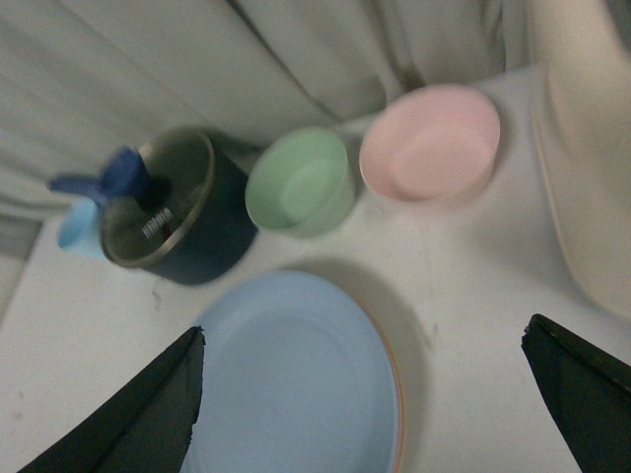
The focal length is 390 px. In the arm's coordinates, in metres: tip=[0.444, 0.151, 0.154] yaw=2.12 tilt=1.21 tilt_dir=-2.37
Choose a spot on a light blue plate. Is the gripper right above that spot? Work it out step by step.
Light blue plate: at (299, 398)
Where the gripper would land: (492, 448)
Gap right in the image ≈ -0.143 m
Gap up in the image ≈ 0.046 m
Image right, in the arm's axes = (cos(yaw), sin(yaw)) = (cos(2.12), sin(2.12)) = (-0.522, 0.853)
Image up, in the arm's axes = (-sin(yaw), cos(yaw)) = (-0.853, -0.522)
Move = gap right * image right + gap up * image up = -0.143 * (-0.522, 0.853) + 0.046 * (-0.853, -0.522) = (0.035, -0.146) m
New position = tip + move = (0.444, 0.151) + (0.035, -0.146) = (0.479, 0.005) m
Distance to move = sqrt(0.035^2 + (-0.146)^2) = 0.150 m
Lined up (within 0.02 m)? 0.150 >= 0.02, so no
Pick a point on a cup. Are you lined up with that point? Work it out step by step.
Cup: at (301, 184)
Where the gripper would land: (492, 448)
Gap right in the image ≈ -0.131 m
Gap up in the image ≈ 0.262 m
Image right, in the arm's axes = (cos(yaw), sin(yaw)) = (cos(2.12), sin(2.12)) = (-0.522, 0.853)
Image up, in the arm's axes = (-sin(yaw), cos(yaw)) = (-0.853, -0.522)
Move = gap right * image right + gap up * image up = -0.131 * (-0.522, 0.853) + 0.262 * (-0.853, -0.522) = (-0.155, -0.249) m
New position = tip + move = (0.444, 0.151) + (-0.155, -0.249) = (0.289, -0.098) m
Distance to move = sqrt((-0.155)^2 + (-0.249)^2) = 0.293 m
Lined up (within 0.02 m)? 0.293 >= 0.02, so no
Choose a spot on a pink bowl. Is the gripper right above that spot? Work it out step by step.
Pink bowl: at (428, 150)
Where the gripper would land: (492, 448)
Gap right in the image ≈ 0.007 m (measured in the arm's xy plane; from this camera angle, the point appears left of the landing spot)
Gap up in the image ≈ 0.248 m
Image right, in the arm's axes = (cos(yaw), sin(yaw)) = (cos(2.12), sin(2.12)) = (-0.522, 0.853)
Image up, in the arm's axes = (-sin(yaw), cos(yaw)) = (-0.853, -0.522)
Move = gap right * image right + gap up * image up = 0.007 * (-0.522, 0.853) + 0.248 * (-0.853, -0.522) = (-0.215, -0.123) m
New position = tip + move = (0.444, 0.151) + (-0.215, -0.123) = (0.229, 0.028) m
Distance to move = sqrt((-0.215)^2 + (-0.123)^2) = 0.248 m
Lined up (within 0.02 m)? 0.248 >= 0.02, so no
